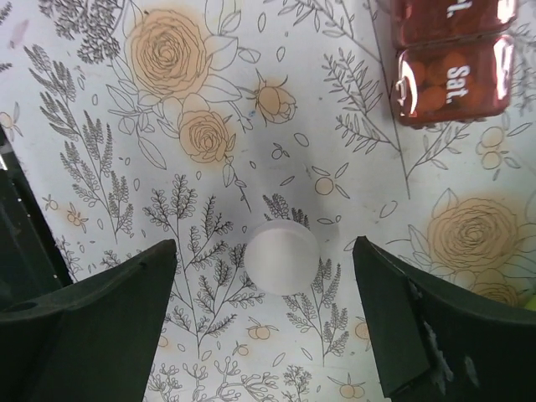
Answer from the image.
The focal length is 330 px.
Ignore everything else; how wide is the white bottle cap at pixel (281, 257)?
Around 3.7 centimeters
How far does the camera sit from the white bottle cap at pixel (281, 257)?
Around 16.7 centimeters
